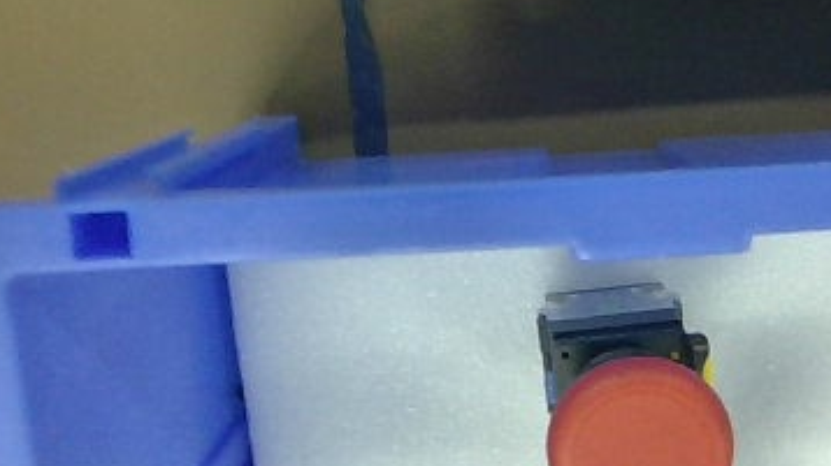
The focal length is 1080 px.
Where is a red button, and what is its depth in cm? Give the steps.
Position in the image: (639, 430)
Edges: (548, 446), (732, 446)
Span in the image = 732 − 548 = 184 px
Real span ≈ 3.9 cm
Depth = focal length × real span / span in the image = 1080 × 3.9 / 184 = 22.9 cm
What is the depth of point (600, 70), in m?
0.308
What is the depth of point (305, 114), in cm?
31.4
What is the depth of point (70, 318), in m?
0.212
